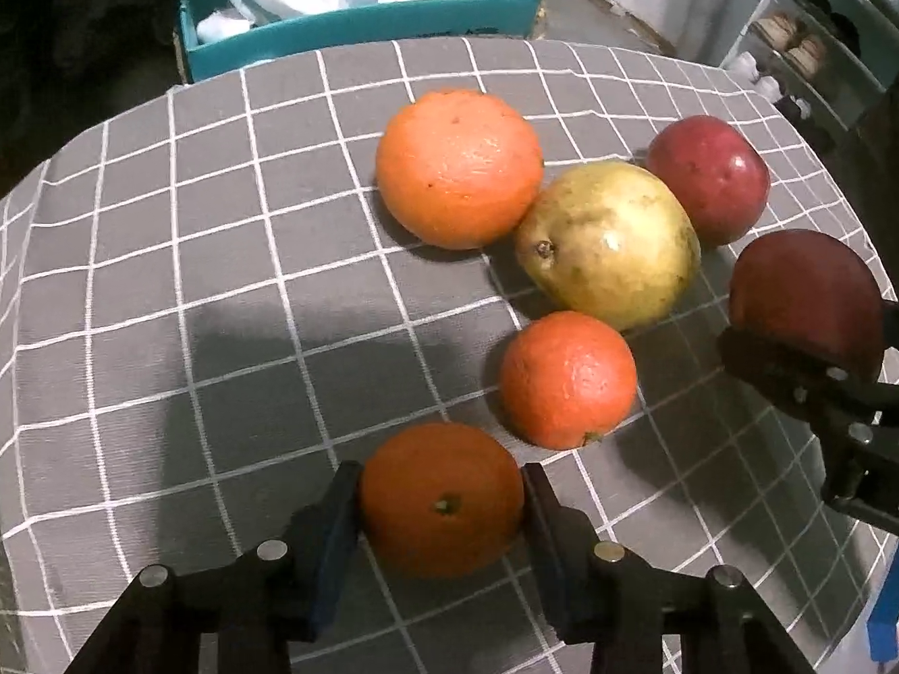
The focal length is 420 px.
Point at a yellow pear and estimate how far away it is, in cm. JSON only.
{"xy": [603, 239], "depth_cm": 11.5}
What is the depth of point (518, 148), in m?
0.126
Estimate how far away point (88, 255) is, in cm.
12.6
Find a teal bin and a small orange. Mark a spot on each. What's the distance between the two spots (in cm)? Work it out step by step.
Teal bin: at (491, 14), depth ≈ 29.8 cm
Small orange: at (442, 489), depth ≈ 9.2 cm
Offset in the image plane ≈ 37.9 cm
Depth offset = 29.8 - 9.2 = 20.6 cm
Distance = √(offset in the image plane² + depth offset²) = √(37.9² + 20.6²) = 43.1 cm
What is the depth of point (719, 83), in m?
0.244
